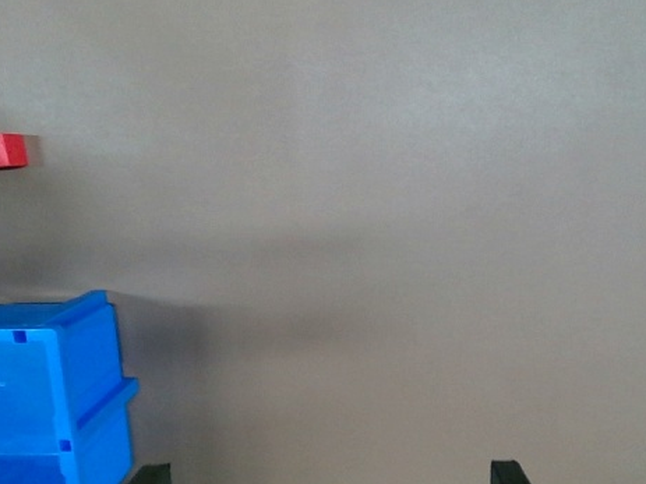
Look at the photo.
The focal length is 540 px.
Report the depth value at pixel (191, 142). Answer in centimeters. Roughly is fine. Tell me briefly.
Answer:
That's 64 cm.
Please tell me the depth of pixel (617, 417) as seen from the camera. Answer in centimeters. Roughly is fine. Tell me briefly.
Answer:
It's roughly 62 cm from the lens.
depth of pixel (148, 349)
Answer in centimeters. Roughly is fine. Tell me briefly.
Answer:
I'd estimate 68 cm.
